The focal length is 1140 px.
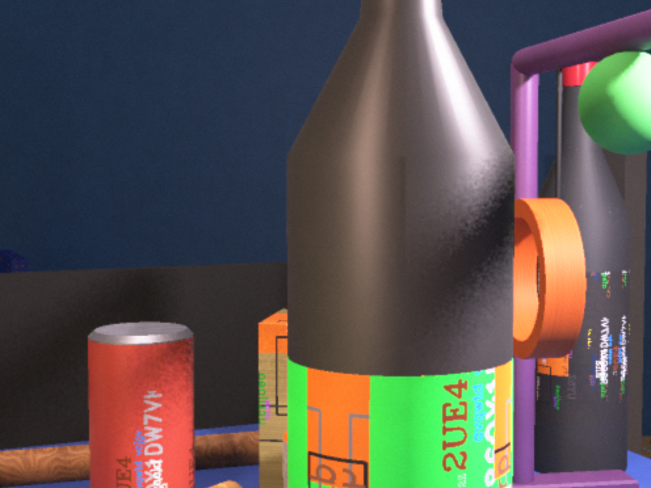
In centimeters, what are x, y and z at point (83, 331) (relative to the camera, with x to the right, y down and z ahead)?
(-27.0, 9.8, 128.9)

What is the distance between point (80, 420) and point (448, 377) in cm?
96.0

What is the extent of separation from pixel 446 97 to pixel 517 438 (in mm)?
406

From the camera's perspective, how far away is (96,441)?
71.8 cm

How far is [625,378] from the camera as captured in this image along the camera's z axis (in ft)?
2.701

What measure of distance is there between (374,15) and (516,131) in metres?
0.341

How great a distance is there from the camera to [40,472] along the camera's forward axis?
805 millimetres

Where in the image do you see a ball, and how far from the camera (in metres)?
[630, 102], 0.549 metres

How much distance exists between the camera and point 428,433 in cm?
40.2

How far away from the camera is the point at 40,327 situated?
1.271m

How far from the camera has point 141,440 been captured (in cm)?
70.7

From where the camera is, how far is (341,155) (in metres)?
0.401

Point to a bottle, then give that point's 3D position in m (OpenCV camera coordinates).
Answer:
[599, 357], at (0.196, 0.082, 0.807)

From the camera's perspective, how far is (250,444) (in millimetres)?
847

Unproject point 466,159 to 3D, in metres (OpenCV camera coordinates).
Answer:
(0.050, -0.030, 0.399)

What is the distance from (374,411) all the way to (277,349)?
29.7 cm
